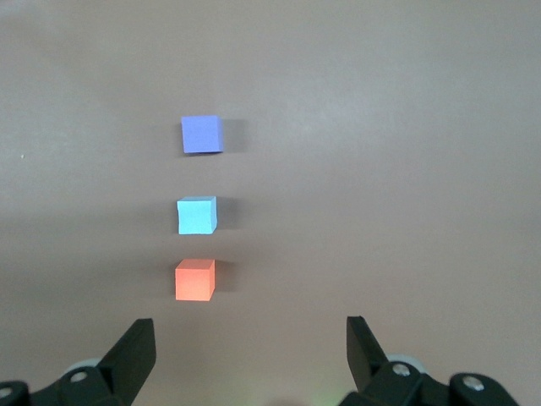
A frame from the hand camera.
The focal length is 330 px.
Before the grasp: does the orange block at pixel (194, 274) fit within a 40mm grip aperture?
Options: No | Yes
No
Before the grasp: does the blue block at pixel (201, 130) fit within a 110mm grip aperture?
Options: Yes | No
Yes
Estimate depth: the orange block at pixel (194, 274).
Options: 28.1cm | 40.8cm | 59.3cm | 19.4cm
59.3cm
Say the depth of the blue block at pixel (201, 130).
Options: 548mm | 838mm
548mm
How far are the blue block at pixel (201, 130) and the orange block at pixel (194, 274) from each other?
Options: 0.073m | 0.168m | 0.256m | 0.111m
0.256m
